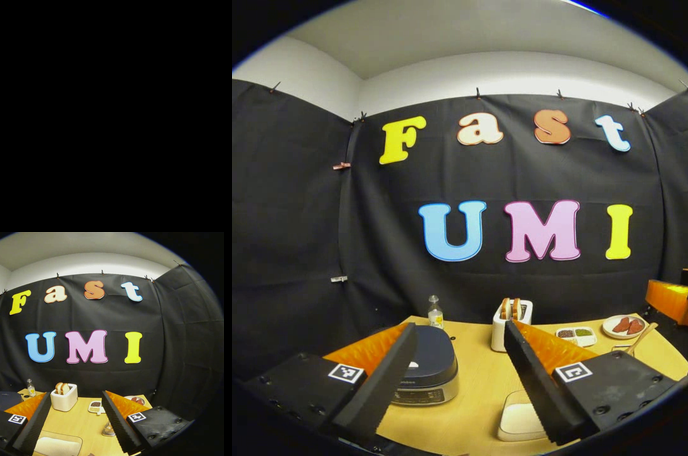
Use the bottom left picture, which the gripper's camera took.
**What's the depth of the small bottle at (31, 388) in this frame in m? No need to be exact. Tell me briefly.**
0.56 metres.

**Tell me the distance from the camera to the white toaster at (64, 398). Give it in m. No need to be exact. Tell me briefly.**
It's 0.49 metres away.

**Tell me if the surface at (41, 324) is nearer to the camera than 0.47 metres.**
no

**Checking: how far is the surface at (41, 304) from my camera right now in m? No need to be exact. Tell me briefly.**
The depth is 0.77 metres.

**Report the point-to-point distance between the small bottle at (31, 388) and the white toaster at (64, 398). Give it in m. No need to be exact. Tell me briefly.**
The distance is about 0.36 metres.

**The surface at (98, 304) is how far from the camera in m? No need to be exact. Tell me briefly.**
The depth is 0.90 metres.

